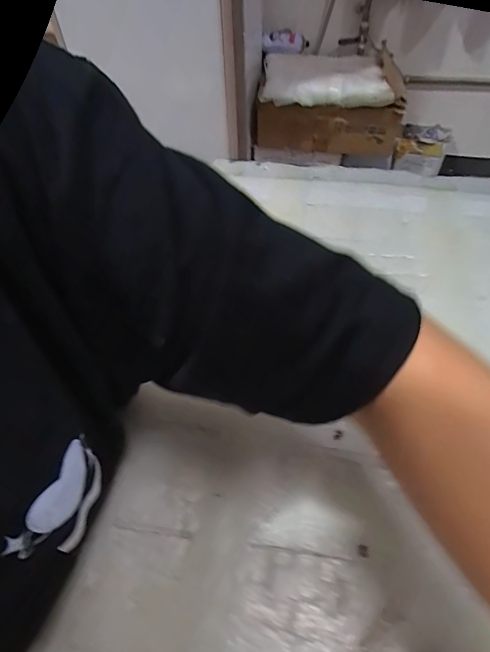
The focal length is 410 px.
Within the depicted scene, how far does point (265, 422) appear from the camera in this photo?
1.131 ft

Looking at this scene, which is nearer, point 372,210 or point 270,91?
point 372,210

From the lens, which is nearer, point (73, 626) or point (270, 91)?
point (73, 626)

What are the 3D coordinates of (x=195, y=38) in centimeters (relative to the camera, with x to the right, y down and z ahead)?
(-14.1, -82.4, 117.2)

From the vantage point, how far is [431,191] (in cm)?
54.4

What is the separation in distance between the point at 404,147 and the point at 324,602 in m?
1.741

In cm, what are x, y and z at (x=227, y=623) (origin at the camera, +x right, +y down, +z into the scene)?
(-1.2, 19.4, 26.6)

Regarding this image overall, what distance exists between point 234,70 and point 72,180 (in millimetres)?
1244

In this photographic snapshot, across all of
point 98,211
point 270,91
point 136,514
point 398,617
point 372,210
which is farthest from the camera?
point 270,91

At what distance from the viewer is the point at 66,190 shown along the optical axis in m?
0.155

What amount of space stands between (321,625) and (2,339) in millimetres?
259

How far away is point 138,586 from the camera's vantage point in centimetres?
28.1

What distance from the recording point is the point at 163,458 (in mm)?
333

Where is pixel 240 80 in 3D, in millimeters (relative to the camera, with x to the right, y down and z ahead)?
(-14, -737, 1226)

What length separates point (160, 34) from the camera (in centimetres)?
124.6

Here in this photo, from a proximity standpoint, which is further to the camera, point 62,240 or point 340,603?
point 340,603

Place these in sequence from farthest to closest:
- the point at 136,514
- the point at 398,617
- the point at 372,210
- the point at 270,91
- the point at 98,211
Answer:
the point at 270,91, the point at 372,210, the point at 136,514, the point at 398,617, the point at 98,211

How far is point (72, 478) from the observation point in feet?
0.710

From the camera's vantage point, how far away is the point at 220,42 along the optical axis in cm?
113.5

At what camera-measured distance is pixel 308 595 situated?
275mm

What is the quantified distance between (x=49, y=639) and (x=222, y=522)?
0.129 meters

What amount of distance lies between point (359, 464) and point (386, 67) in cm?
148.1

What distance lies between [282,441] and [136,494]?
122 mm
